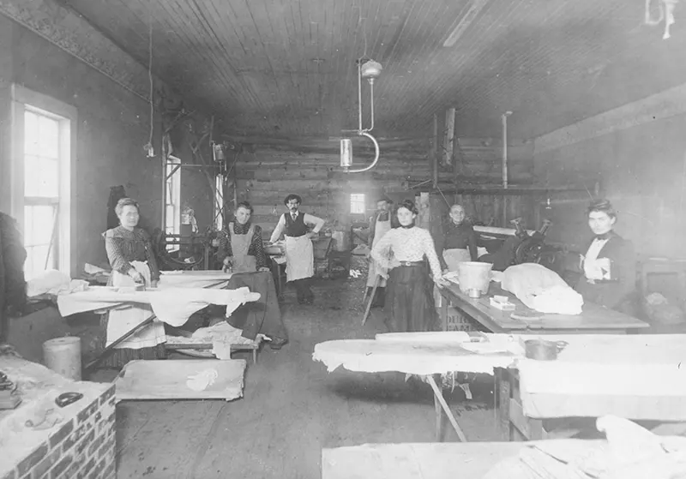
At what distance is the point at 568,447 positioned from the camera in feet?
6.52

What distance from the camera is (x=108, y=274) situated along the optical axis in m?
5.99

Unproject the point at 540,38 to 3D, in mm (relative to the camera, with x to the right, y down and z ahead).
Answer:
(2882, -2926, 6574)

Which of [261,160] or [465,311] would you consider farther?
[261,160]

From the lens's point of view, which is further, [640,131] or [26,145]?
[640,131]

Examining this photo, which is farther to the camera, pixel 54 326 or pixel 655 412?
pixel 54 326

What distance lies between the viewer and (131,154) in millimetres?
7477

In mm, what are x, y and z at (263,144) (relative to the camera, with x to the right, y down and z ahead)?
(-2528, -3033, 14367)

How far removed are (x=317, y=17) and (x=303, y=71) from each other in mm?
2365

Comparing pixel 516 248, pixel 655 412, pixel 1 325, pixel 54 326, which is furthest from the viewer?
pixel 516 248

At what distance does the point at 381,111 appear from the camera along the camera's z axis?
11.5 meters

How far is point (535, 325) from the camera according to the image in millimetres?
3566

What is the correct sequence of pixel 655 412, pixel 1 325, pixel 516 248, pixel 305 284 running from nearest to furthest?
1. pixel 655 412
2. pixel 1 325
3. pixel 516 248
4. pixel 305 284

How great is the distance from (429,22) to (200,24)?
3.08 meters

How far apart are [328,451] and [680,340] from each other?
2.79 metres

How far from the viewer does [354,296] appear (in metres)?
10.3

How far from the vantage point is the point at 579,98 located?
9.69 metres

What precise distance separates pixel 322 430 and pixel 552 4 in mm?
5540

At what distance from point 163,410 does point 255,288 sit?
6.07 ft

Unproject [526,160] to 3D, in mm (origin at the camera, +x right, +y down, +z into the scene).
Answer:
(5922, -2540, 14516)

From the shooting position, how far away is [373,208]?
14688 millimetres

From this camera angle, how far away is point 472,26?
6.16 m

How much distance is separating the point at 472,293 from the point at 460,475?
284 centimetres
